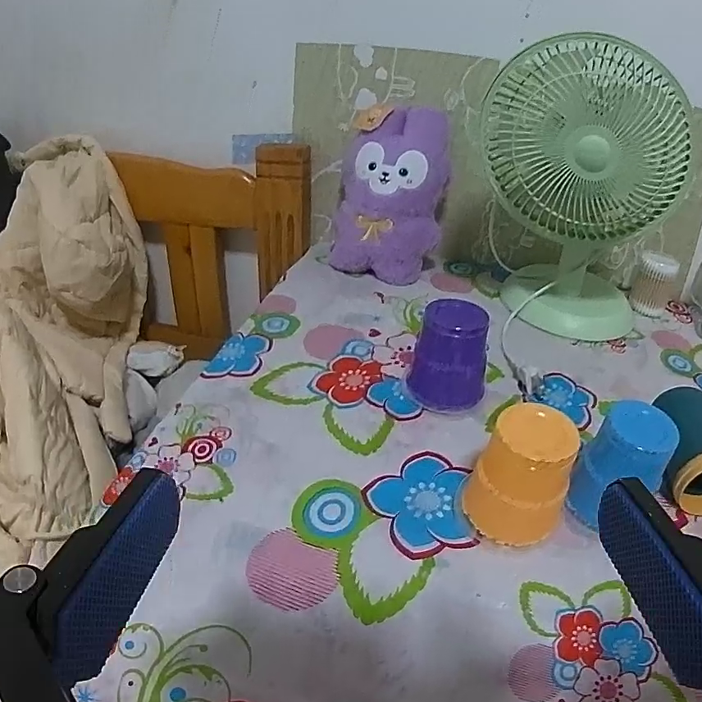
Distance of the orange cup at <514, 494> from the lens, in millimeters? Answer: Roughly 277 millimeters.
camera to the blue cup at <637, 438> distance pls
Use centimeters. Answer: I'd say 28.2 centimeters.
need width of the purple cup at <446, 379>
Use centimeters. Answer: Something like 6.0 centimeters.
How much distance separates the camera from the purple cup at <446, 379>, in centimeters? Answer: Estimated at 40.3 centimeters.
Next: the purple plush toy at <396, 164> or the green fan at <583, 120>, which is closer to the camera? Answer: The green fan is nearer.
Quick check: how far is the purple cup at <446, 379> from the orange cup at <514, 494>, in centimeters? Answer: I get 14.0 centimeters.
